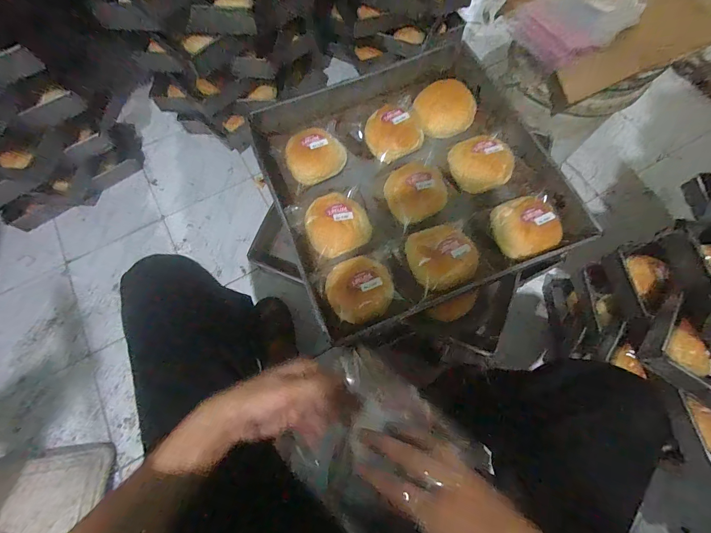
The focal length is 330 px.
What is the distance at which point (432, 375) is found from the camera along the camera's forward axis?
52.0cm

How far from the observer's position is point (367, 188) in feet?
1.792

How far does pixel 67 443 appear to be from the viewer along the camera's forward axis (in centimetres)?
75.8

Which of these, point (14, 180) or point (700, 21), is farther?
point (14, 180)

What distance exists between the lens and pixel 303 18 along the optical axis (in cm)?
92.4

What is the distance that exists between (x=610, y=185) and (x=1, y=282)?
167.8 centimetres

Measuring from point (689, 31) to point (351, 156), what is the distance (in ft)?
2.031

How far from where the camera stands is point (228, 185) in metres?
1.003

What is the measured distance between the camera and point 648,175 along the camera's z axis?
982 millimetres

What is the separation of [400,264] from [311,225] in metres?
0.144

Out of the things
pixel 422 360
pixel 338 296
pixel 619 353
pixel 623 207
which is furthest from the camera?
pixel 623 207

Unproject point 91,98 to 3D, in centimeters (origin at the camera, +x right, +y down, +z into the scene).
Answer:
(-69.0, -44.0, 84.5)

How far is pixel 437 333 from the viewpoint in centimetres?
52.7

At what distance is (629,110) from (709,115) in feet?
0.780

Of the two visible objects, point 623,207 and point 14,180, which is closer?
point 14,180

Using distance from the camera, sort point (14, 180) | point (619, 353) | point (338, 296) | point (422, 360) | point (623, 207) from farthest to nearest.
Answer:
1. point (623, 207)
2. point (14, 180)
3. point (619, 353)
4. point (422, 360)
5. point (338, 296)

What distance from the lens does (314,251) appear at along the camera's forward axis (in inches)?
19.20

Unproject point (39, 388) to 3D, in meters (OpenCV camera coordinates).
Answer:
(-0.777, 0.300, 0.807)

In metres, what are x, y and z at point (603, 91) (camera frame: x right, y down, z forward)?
(0.489, -0.346, 0.648)

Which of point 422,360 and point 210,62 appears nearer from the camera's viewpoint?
point 422,360

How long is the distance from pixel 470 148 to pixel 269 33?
643mm

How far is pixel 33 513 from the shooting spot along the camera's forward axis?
2.197 feet

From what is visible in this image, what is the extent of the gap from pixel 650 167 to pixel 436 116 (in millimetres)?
866
